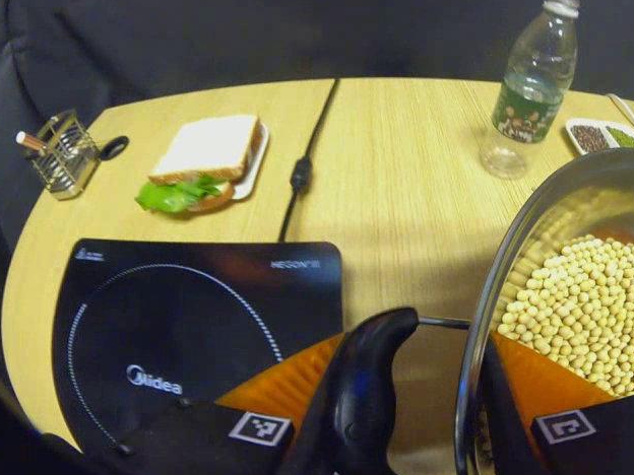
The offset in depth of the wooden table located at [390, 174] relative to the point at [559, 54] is 14.0 centimetres.
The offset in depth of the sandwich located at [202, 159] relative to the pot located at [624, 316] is 17.5 centimetres.
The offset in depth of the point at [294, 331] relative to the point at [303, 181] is -10.3 centimetres.
